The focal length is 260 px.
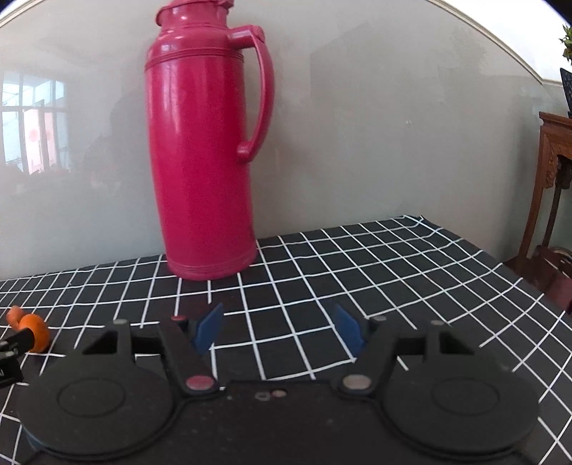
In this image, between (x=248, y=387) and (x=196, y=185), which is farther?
(x=196, y=185)

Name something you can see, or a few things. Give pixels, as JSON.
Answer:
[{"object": "smaller fruit", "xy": [15, 315]}, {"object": "tangerine", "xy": [38, 333]}, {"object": "wooden stand", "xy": [554, 172]}]

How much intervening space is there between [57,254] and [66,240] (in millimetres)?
40

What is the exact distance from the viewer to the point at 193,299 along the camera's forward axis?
0.969 feet

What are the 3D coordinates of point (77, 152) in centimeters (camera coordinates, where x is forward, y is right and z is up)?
(31.8, -32.8, 14.7)

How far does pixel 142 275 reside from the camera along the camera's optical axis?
1.124ft

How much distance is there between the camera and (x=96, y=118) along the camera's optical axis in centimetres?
30.9

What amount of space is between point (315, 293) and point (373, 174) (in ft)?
0.957

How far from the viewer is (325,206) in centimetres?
47.4

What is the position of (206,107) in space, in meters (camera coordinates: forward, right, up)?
(0.260, -0.081, 0.151)

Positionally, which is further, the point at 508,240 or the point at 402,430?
the point at 508,240

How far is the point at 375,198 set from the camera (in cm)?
49.7

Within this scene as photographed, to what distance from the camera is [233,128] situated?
285 mm

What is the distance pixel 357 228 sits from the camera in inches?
18.32

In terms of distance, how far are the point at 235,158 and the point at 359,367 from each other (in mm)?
280

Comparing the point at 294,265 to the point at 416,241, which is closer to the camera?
the point at 294,265

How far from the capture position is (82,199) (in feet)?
1.144

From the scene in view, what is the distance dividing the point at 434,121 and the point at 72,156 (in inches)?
27.65
